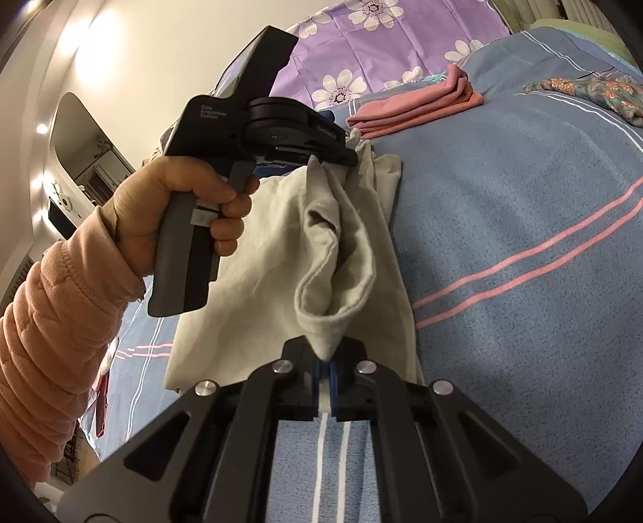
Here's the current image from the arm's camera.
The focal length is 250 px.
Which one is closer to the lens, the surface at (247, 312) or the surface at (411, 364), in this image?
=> the surface at (411, 364)
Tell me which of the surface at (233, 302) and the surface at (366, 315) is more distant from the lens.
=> the surface at (233, 302)
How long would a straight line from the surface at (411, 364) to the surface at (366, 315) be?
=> 36mm
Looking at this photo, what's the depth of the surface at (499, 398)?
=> 71mm
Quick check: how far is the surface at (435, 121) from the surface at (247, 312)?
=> 296mm
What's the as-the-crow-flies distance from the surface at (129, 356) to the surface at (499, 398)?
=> 467mm
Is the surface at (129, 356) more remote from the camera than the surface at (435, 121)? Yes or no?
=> yes
